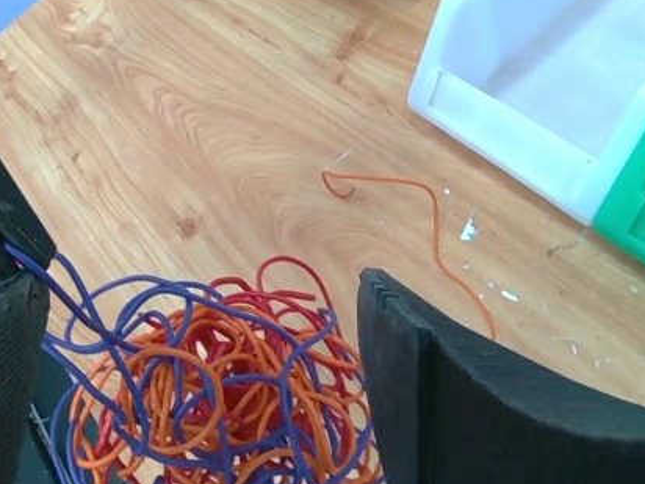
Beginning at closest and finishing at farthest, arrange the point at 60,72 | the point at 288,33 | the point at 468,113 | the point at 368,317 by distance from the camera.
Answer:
the point at 368,317 → the point at 468,113 → the point at 288,33 → the point at 60,72

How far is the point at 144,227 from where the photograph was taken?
0.442 meters

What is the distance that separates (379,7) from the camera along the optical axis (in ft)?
1.550

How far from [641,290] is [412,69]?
0.190m

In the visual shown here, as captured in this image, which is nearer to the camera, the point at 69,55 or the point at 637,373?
the point at 637,373

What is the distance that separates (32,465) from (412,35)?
36.1 cm

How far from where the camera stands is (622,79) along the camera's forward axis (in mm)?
390

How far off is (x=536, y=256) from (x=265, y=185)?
165 mm

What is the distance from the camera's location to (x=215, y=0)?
0.531m

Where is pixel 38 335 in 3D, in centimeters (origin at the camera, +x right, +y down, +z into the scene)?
(-6.1, 2.0, 13.9)

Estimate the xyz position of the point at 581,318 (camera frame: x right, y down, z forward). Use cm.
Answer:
(12.0, 3.5, 33.9)

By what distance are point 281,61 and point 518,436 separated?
0.432 m

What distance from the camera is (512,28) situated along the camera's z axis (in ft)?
1.296

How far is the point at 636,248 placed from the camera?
315mm

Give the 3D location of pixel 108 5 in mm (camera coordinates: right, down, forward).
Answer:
(-192, -213, 573)

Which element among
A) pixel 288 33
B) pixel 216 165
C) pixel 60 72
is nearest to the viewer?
pixel 216 165

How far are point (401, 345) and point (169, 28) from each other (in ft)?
1.565

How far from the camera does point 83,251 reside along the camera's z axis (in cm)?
44.8

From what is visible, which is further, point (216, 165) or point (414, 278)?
point (216, 165)

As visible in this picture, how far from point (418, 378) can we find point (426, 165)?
1.001ft

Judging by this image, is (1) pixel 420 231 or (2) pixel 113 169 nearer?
(1) pixel 420 231

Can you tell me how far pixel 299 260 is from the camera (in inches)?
15.48

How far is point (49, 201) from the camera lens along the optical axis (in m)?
0.481
